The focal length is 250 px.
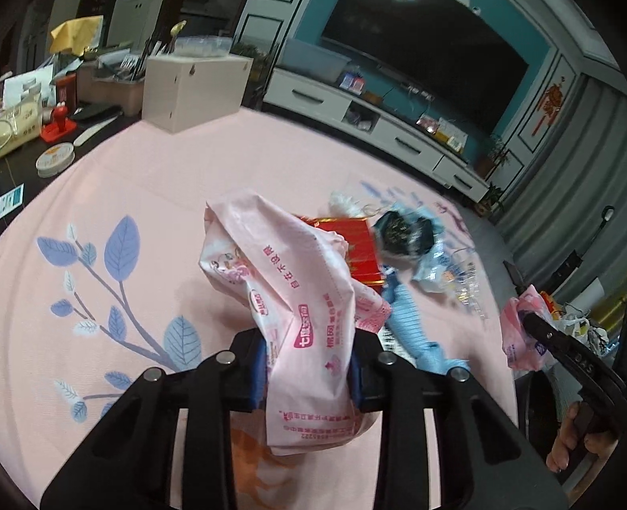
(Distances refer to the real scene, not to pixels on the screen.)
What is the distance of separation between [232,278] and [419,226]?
0.215 meters

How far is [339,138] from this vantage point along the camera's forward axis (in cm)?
170.2

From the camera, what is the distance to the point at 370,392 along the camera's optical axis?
6.7cm

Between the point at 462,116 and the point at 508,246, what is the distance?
4.518ft

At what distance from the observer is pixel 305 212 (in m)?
0.282

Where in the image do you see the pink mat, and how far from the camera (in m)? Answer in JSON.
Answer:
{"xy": [155, 186], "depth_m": 0.218}

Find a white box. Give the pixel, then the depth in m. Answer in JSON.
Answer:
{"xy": [195, 90], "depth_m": 0.272}

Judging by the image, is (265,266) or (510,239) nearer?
(265,266)

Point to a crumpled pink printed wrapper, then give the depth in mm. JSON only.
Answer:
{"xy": [282, 282], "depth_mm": 104}

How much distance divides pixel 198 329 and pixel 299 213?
0.561 feet

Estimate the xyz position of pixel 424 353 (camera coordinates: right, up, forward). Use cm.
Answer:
(9.2, -8.1, 17.5)

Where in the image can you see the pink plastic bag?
[518, 330]

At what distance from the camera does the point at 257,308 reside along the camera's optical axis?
0.100 m

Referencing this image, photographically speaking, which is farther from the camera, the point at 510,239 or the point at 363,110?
the point at 510,239

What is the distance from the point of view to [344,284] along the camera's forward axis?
0.313ft

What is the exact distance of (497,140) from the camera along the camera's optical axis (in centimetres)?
161.8

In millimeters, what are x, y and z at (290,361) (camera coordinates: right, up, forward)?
(-9, -43, 91)

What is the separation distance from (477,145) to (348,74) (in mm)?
1341

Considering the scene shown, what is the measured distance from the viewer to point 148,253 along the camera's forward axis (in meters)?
0.170

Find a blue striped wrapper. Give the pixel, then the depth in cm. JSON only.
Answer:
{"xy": [410, 326], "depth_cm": 18.2}

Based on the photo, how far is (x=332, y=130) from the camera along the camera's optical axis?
5.472 ft

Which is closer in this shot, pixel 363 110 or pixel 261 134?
pixel 261 134

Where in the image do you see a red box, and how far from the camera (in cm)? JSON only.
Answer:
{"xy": [360, 242], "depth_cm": 22.0}
